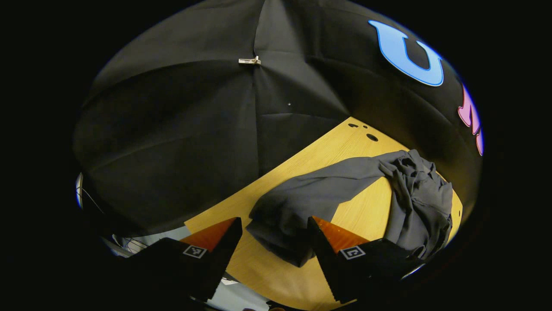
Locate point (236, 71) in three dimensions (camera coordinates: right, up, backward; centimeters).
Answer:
(-15.7, 40.0, -43.7)

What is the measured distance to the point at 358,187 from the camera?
251mm

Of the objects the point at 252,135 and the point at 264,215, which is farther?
the point at 252,135

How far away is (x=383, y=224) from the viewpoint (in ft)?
0.598

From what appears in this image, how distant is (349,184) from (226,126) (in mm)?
528

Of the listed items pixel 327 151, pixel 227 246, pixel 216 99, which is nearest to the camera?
pixel 227 246

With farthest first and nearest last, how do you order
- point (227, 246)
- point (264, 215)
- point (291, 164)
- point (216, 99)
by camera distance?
point (216, 99)
point (291, 164)
point (264, 215)
point (227, 246)

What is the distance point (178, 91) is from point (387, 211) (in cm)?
72.5

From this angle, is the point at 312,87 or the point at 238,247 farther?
the point at 312,87

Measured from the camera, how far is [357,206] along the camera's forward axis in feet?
0.730

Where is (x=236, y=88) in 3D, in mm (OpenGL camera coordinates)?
(-164, 329, -487)

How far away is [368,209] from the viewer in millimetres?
215

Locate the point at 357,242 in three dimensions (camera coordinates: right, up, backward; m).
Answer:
(0.066, -0.077, -0.076)

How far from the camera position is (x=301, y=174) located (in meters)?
0.278

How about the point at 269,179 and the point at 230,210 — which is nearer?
the point at 230,210

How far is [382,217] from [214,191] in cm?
76.6

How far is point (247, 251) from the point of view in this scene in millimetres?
150

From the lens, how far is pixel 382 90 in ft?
1.183

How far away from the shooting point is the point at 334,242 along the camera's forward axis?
0.084 metres

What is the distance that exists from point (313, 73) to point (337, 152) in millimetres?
452

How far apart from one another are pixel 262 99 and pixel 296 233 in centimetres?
58.1

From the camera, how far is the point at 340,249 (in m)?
0.072

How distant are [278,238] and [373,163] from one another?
1.029ft
